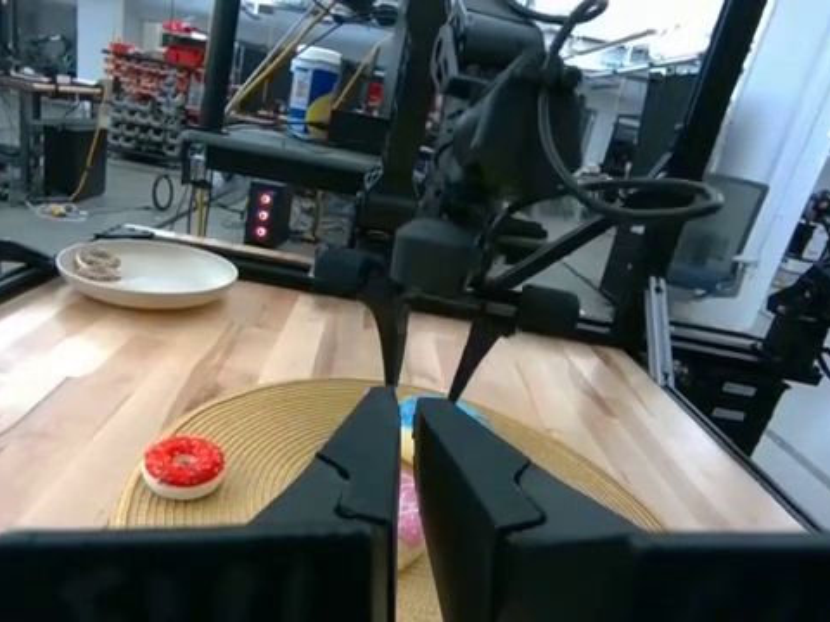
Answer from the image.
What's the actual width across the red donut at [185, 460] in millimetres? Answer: ~45mm
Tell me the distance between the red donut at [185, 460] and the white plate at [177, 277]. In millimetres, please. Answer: ~398mm
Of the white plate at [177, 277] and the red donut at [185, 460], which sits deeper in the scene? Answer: the white plate
